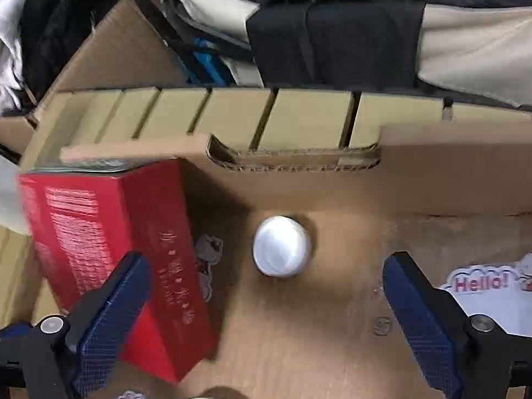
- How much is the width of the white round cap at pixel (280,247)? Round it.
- 3 cm
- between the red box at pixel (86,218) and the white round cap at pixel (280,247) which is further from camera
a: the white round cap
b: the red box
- a: the white round cap
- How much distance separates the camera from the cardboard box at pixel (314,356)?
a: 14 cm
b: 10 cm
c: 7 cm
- a: 14 cm
